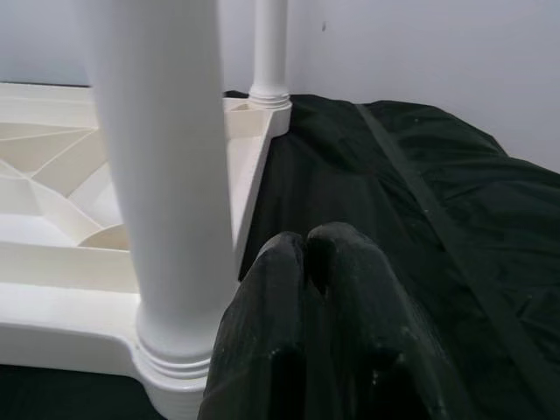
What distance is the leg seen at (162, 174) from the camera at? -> around 9.9 centimeters
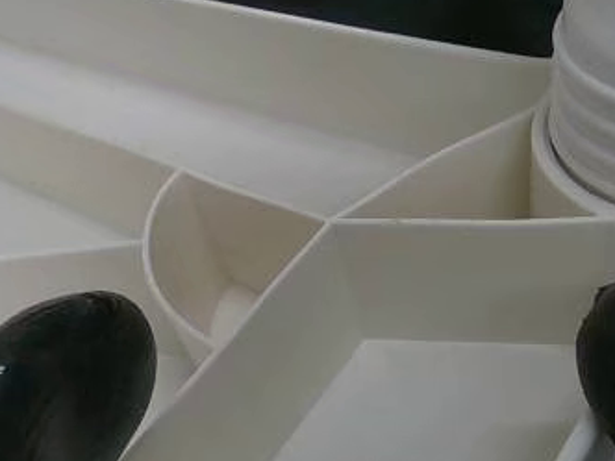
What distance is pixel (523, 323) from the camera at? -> around 12.6 centimeters
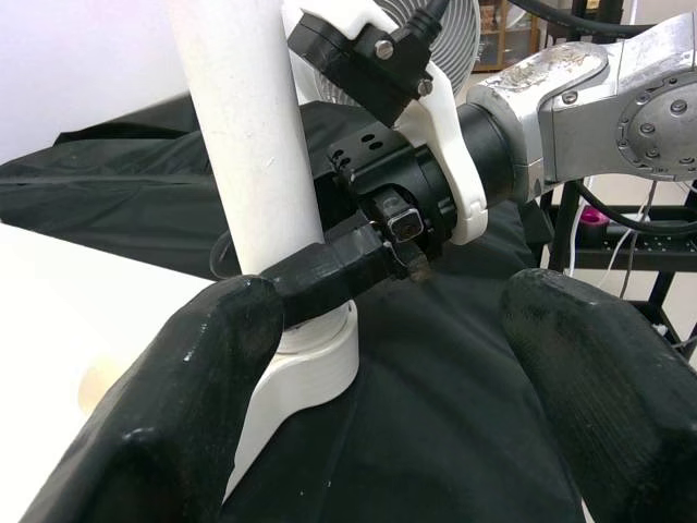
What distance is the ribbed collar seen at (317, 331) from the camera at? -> around 20.3 centimeters
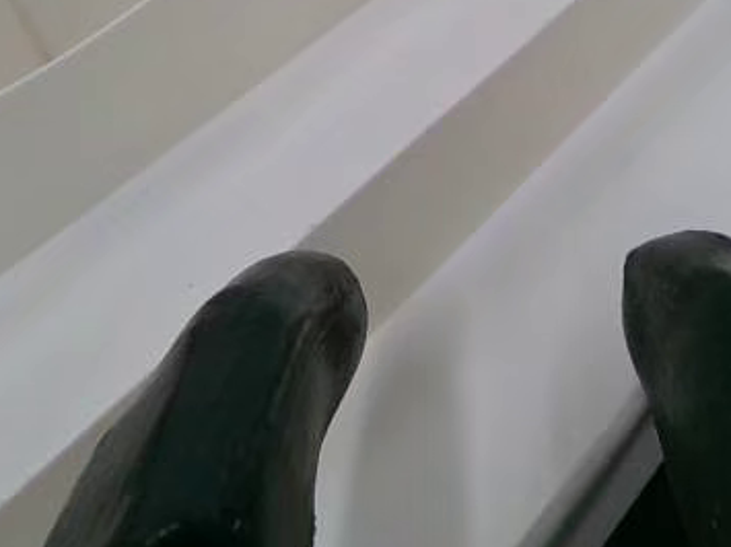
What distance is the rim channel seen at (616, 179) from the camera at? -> around 15.2 centimeters
